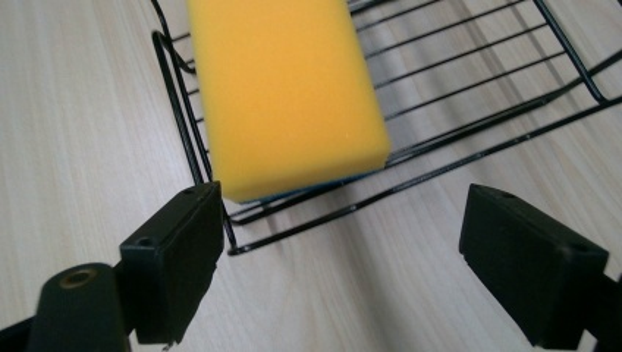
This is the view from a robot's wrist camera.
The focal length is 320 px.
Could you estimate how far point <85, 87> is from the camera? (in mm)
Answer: Around 212 millimetres
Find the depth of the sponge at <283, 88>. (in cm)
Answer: Around 12.9 centimetres
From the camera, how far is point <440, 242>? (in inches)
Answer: Around 7.0 inches
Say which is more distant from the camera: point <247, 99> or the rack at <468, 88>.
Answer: The rack at <468, 88>
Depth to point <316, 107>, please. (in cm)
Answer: Around 12.7 centimetres
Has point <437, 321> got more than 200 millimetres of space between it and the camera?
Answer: No
